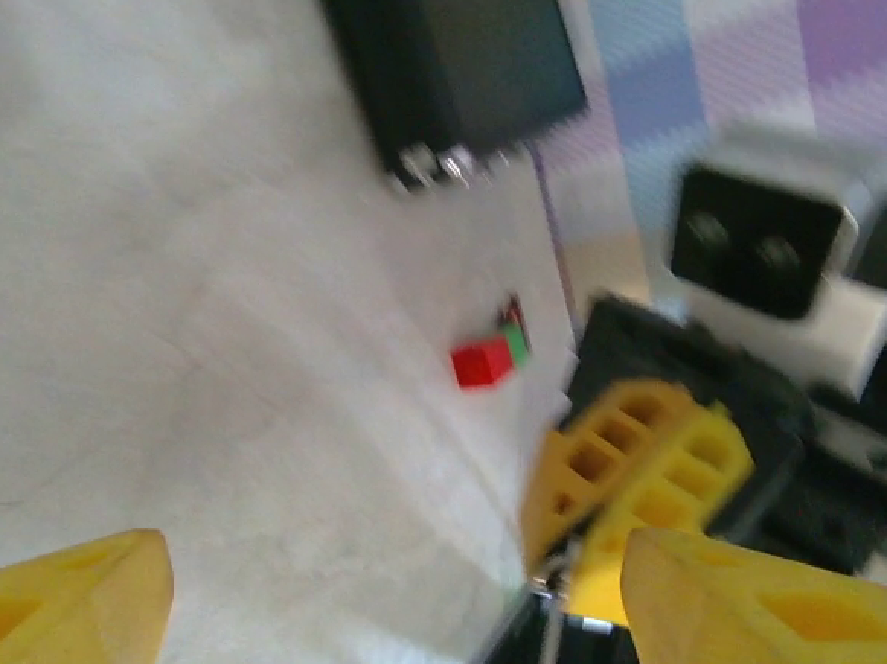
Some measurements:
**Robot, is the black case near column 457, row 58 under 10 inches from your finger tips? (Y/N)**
N

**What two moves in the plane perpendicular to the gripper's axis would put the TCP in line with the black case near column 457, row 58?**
right 1.8 inches; up 2.5 inches

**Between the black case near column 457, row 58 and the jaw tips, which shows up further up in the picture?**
the black case near column 457, row 58

